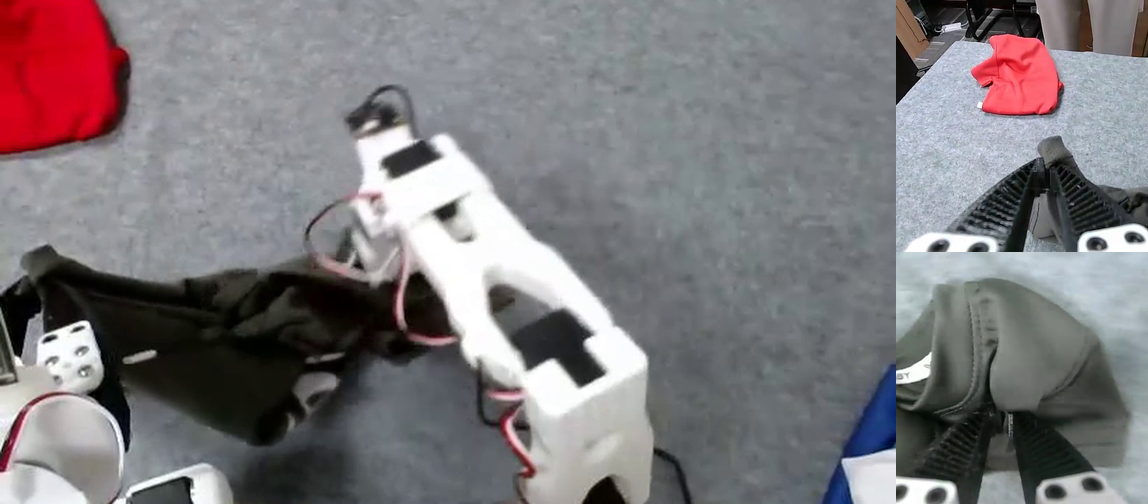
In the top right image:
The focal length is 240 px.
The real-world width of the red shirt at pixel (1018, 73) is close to 22.7 cm.
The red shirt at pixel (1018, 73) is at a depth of 60.7 cm.
